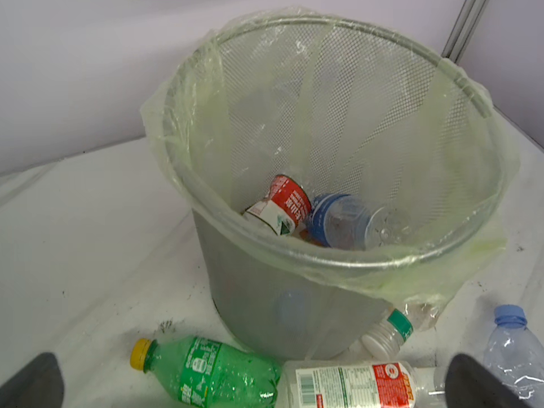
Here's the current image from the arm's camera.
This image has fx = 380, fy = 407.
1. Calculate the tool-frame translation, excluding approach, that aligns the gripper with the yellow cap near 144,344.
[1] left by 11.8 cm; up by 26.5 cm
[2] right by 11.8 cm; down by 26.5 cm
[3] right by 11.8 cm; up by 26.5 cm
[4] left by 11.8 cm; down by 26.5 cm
4
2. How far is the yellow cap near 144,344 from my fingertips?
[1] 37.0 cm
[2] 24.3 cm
1
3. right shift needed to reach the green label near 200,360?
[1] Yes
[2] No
2
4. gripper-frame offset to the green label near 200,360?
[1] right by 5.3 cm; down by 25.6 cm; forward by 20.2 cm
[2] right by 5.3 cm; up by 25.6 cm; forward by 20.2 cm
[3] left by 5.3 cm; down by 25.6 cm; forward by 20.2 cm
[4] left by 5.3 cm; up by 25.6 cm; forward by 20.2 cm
3
